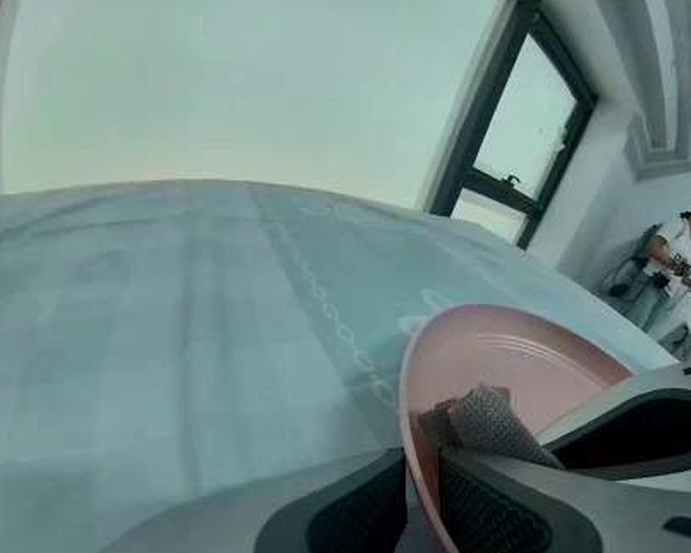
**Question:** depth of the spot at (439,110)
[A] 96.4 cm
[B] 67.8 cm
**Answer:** [A] 96.4 cm

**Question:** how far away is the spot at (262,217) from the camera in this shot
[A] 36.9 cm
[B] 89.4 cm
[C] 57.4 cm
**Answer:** [A] 36.9 cm

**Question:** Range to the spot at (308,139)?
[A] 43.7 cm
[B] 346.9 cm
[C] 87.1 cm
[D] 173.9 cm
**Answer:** [C] 87.1 cm

